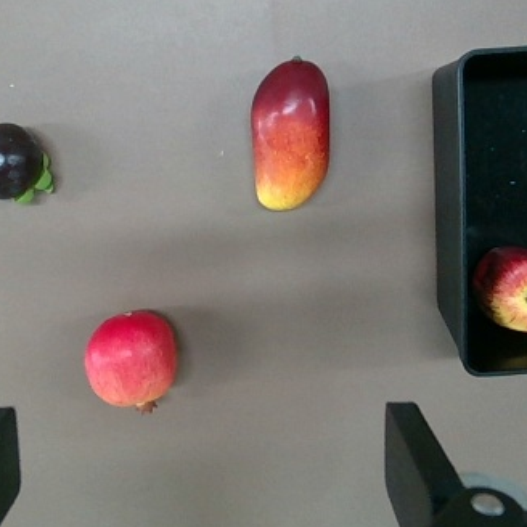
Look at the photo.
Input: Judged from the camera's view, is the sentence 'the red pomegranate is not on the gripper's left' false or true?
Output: False.
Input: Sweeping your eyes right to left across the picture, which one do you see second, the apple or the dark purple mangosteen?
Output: The dark purple mangosteen.
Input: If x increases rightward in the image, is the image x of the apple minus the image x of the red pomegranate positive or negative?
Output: Positive.
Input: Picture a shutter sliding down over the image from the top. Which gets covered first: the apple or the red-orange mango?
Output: The red-orange mango.
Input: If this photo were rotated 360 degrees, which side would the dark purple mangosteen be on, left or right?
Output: Left.
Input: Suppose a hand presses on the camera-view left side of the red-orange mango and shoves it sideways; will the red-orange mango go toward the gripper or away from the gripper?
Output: Away from the gripper.
